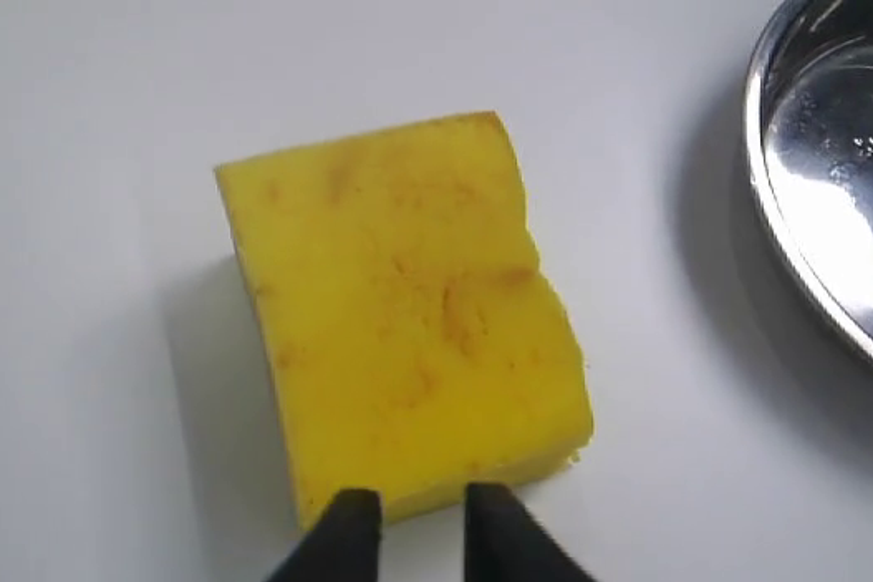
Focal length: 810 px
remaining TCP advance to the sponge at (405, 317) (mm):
146
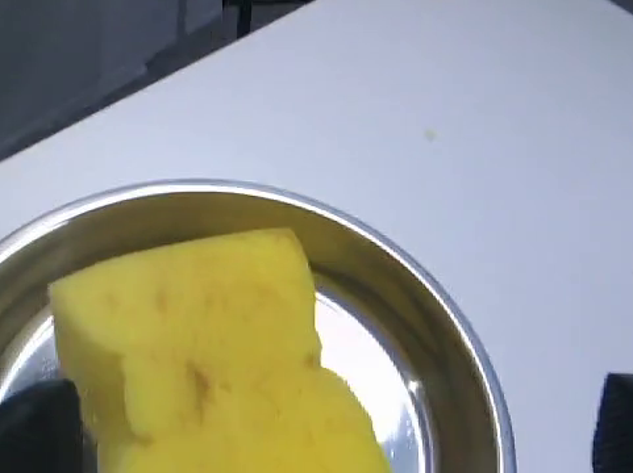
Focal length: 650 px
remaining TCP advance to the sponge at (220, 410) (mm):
94
